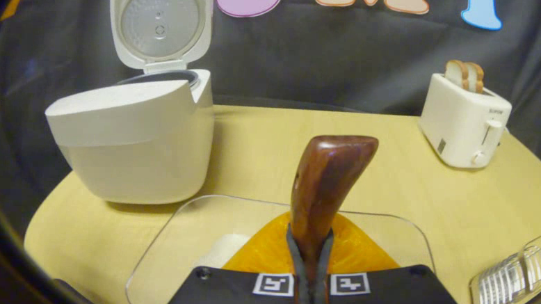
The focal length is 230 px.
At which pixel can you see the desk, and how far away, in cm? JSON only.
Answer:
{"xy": [254, 145], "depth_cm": 46.4}

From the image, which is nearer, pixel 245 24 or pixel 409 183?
pixel 409 183

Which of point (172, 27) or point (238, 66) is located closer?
point (172, 27)

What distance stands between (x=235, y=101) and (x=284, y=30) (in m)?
0.332

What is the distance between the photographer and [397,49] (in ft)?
1.694

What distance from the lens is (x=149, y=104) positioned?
19.0cm

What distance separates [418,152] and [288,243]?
1.388 feet

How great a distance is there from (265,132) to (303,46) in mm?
337

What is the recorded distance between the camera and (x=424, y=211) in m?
0.268

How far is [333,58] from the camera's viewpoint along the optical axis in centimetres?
59.5

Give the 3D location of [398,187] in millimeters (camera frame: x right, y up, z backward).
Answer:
(206, -74, -322)

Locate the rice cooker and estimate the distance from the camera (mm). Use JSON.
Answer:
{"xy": [137, 137], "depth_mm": 205}

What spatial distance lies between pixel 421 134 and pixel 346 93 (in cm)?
29.0

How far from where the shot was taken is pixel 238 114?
0.595 meters

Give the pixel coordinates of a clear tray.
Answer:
[179,234]

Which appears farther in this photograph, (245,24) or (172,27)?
(245,24)

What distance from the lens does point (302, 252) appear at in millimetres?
104

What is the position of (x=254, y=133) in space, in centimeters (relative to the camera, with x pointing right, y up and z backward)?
(-3.6, 4.7, -50.5)

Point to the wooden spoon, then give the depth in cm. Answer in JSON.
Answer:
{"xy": [325, 180], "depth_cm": 8.6}

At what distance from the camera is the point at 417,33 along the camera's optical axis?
46.2 centimetres

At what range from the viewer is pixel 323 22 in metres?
0.531
